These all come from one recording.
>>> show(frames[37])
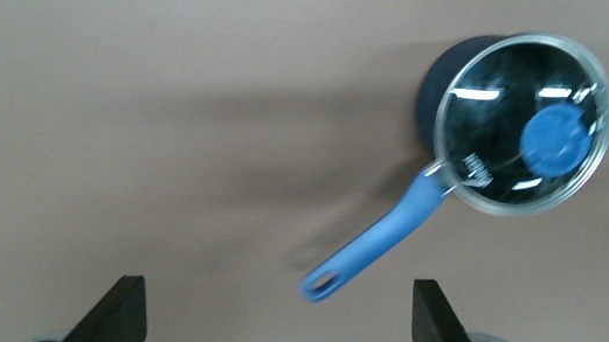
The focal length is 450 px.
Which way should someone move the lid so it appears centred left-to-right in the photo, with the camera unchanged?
left
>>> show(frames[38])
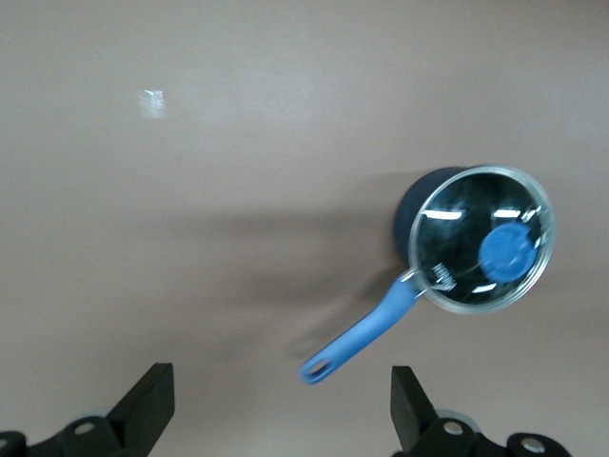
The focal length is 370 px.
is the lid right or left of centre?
right
